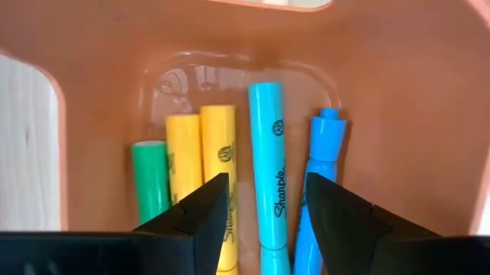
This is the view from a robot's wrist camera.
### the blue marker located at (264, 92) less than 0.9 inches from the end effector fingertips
no

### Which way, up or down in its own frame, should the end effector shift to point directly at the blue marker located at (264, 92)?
up

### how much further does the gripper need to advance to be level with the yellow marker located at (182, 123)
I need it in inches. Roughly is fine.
approximately 1 inch

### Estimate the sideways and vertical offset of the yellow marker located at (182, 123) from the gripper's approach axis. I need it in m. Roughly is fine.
0.04 metres left / 0.02 metres up

